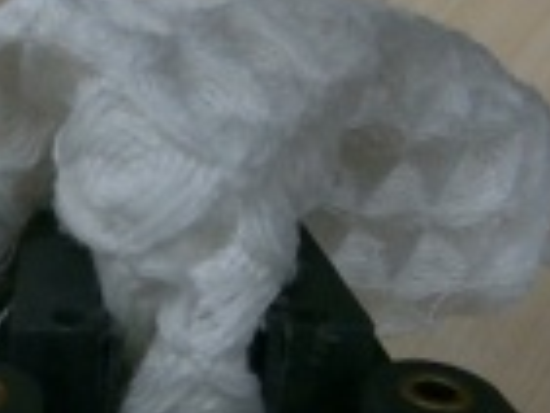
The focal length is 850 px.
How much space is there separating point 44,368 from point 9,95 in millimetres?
32

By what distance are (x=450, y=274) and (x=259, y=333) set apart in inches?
1.45

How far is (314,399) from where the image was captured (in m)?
0.080

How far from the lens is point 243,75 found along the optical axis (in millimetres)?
88

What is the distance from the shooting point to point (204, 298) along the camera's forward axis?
81mm

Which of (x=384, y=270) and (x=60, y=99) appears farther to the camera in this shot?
(x=384, y=270)

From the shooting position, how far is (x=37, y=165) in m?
0.090

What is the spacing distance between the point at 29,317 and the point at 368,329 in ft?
0.102

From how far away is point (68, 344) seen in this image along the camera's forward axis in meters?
0.075

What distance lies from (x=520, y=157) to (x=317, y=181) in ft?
0.089

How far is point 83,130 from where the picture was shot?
0.083 metres

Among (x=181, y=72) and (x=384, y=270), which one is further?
(x=384, y=270)

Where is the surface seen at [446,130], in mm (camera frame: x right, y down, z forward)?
(19, -9, 105)

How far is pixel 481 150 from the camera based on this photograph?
4.26 inches

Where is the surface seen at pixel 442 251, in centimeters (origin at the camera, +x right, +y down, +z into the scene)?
(2.0, 0.6, 11.1)

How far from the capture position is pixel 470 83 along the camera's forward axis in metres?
0.105

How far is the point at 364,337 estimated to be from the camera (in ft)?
0.264

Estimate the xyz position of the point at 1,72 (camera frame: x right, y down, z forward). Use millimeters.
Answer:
(-30, -15, 90)

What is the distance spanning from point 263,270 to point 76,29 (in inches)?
1.28
